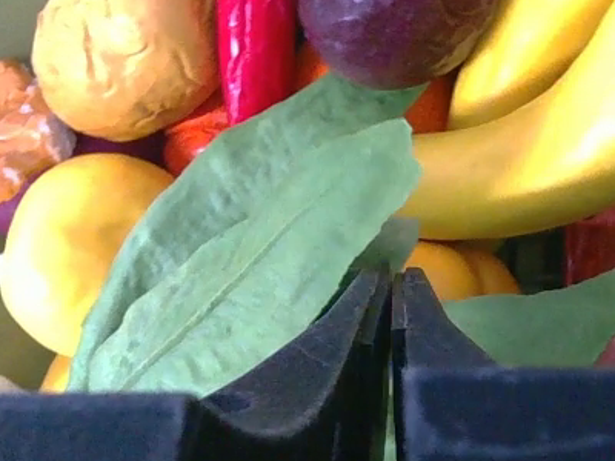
Operator: What distance separates pixel column 460, row 260 from the camera? Answer in a sentence.
Robot: Pixel column 460, row 260 appears at a camera distance of 18.6 centimeters.
Operator: How much distance separates the camera from pixel column 520, row 318? Answer in a sentence.
Robot: Relative to the camera, pixel column 520, row 318 sits at a depth of 14.7 centimeters.
Operator: What's the z-distance of pixel column 420, row 194 from the camera? Answer in a sentence.
Robot: From the lens, pixel column 420, row 194 is about 18.3 centimeters away.
Operator: Distance from camera to pixel column 99, row 154 minus distance to pixel column 351, row 94: what is it? Answer in a sentence.
Robot: Pixel column 99, row 154 is more remote from the camera than pixel column 351, row 94 by 4.9 centimeters.
Operator: Check which of pixel column 33, row 194 and pixel column 392, row 116 is farther from the camera. Answer in a sentence.
Robot: Of the two, pixel column 33, row 194 and pixel column 392, row 116, the farther is pixel column 33, row 194.
Operator: What's the length of the vector from pixel column 460, row 260 to pixel column 520, row 318? Answer in a sentence.
Robot: The distance from pixel column 460, row 260 to pixel column 520, row 318 is 4.2 centimeters.
Operator: How far would I have to move to get from pixel column 351, row 94 to pixel column 99, row 154 in a straight line? Answer in a sentence.
Robot: Between pixel column 351, row 94 and pixel column 99, row 154, the distance is 10.3 centimeters.
